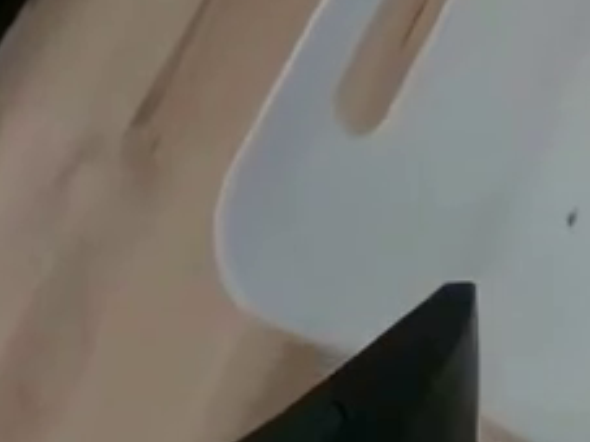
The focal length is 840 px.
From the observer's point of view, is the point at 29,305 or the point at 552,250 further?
the point at 29,305

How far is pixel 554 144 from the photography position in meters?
0.213

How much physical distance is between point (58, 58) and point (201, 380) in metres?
0.159

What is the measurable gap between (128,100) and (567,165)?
0.174 meters

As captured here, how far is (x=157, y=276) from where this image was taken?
284 millimetres

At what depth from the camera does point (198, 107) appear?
301 mm

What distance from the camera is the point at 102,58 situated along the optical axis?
0.342 meters

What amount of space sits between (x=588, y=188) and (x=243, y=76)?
0.134 meters

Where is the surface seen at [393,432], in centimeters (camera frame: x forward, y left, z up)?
(6.8, -0.8, -1.7)

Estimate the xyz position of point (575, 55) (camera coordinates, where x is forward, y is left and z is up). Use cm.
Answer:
(21.8, -7.6, 4.5)

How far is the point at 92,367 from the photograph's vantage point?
0.941 ft

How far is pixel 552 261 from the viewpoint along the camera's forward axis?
0.666ft

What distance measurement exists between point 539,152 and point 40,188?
0.193 m

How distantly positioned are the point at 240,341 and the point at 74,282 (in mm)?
75

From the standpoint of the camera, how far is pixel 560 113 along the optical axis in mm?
215

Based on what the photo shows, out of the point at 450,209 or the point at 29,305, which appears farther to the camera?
the point at 29,305

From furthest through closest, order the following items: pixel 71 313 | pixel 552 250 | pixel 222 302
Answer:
pixel 71 313, pixel 222 302, pixel 552 250

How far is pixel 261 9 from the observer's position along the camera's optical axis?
0.990 feet

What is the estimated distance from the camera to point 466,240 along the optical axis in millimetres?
219

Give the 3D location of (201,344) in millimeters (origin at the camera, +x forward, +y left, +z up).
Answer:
(265, 25, -36)

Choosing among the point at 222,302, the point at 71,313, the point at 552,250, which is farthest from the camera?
the point at 71,313

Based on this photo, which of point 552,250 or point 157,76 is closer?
point 552,250

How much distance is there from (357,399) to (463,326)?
0.066 feet
